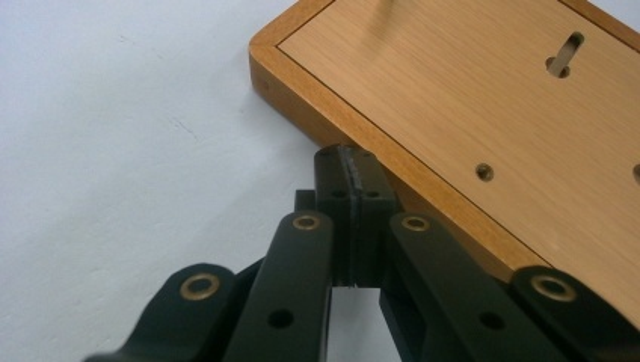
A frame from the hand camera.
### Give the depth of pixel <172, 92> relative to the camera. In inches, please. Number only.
4.8

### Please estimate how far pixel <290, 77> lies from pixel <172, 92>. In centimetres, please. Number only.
4.8

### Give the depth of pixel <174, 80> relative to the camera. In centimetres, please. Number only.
12.4

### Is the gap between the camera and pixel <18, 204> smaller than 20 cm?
yes

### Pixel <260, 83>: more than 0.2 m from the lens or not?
no

